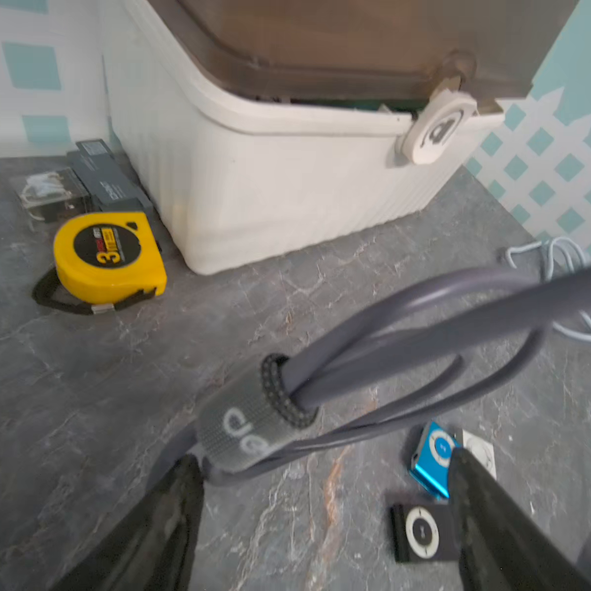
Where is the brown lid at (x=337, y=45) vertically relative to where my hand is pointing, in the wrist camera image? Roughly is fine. Looks like 0.11 m up.
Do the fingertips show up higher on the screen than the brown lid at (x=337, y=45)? No.
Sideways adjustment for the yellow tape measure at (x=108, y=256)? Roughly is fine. About 0.13 m to the left, I think.
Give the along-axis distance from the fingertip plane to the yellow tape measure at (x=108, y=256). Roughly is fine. 0.12 m forward.
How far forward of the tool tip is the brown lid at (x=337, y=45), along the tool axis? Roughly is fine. 0.12 m more.
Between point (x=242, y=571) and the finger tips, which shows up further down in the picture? Point (x=242, y=571) is further down in the picture.
